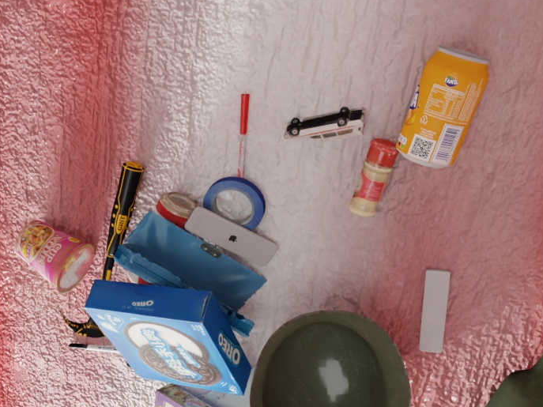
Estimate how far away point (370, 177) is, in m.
0.994
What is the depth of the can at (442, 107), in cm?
93.5
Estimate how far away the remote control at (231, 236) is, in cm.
111.1
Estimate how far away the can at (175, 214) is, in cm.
115.7
